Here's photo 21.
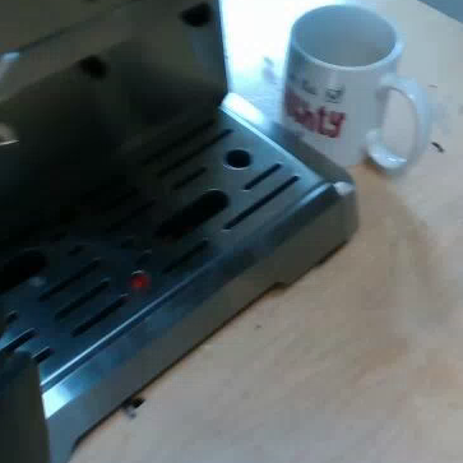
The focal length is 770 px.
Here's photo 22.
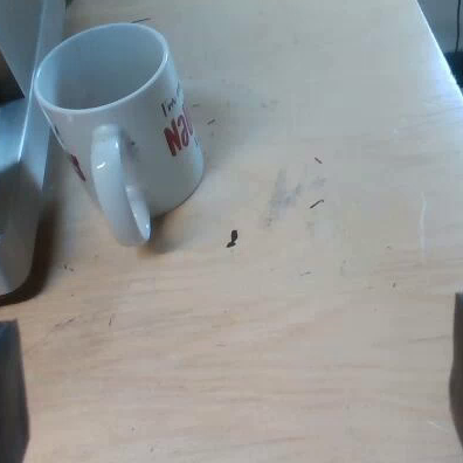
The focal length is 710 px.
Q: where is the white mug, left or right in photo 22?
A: left
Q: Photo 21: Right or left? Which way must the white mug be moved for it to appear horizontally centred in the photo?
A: left
